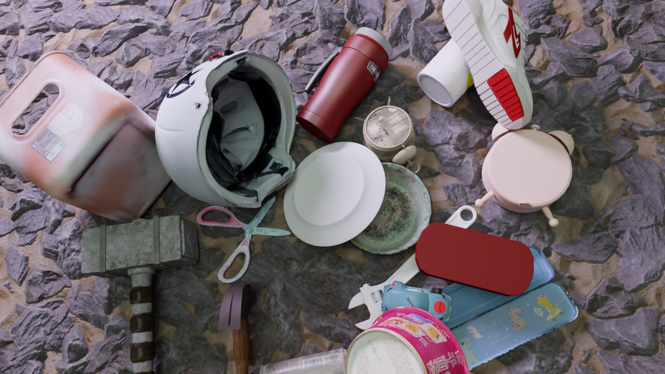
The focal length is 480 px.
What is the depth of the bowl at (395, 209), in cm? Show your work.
Edge pixels: (405, 167), (370, 253)
Real size across the view ~ 15.5 cm
Apparent size = sqrt((405 - 370)**2 + (253 - 167)**2) = 93 px
Distance = focal length * real size / apparent size = 480 * 15.5 / 93 = 80.0 cm
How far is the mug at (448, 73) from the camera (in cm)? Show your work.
Edge pixels: (463, 56), (427, 96)
Real size across the view ~ 9.4 cm
Apparent size = sqrt((463 - 427)**2 + (96 - 56)**2) = 54 px
Distance = focal length * real size / apparent size = 480 * 9.4 / 54 = 83.6 cm
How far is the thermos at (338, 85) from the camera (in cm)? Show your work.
Edge pixels: (379, 32), (306, 130)
Real size across the view ~ 21.7 cm
Apparent size = sqrt((379 - 306)**2 + (130 - 32)**2) = 122 px
Distance = focal length * real size / apparent size = 480 * 21.7 / 122 = 85.4 cm
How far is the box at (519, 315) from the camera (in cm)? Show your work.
Edge pixels: (444, 324), (554, 271)
Real size across the view ~ 18.9 cm
Apparent size = sqrt((554 - 444)**2 + (324 - 271)**2) = 122 px
Distance = focal length * real size / apparent size = 480 * 18.9 / 122 = 74.4 cm
